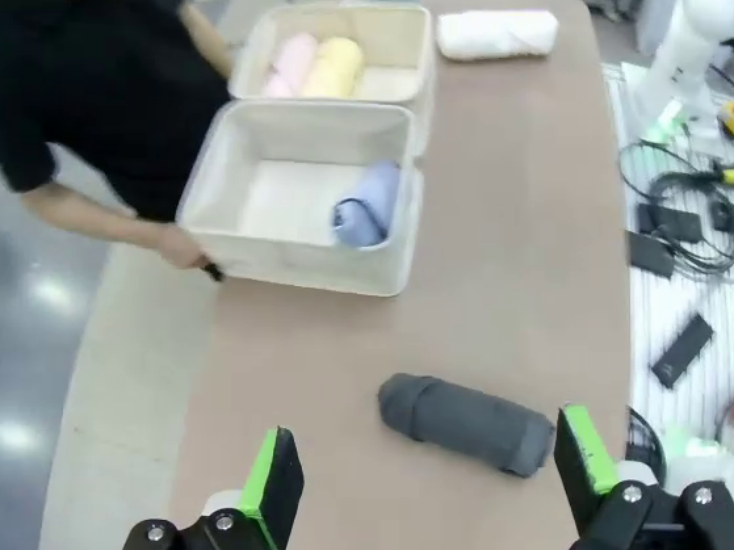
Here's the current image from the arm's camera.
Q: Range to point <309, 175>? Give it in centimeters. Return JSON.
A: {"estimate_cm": 74.3}
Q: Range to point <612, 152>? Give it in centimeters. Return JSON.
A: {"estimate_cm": 70.5}
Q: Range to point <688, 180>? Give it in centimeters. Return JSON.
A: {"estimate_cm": 81.2}
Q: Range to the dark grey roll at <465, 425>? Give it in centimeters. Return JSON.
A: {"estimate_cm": 50.7}
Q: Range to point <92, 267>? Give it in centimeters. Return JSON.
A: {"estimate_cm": 180.0}
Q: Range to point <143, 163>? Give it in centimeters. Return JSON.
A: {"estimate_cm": 71.9}
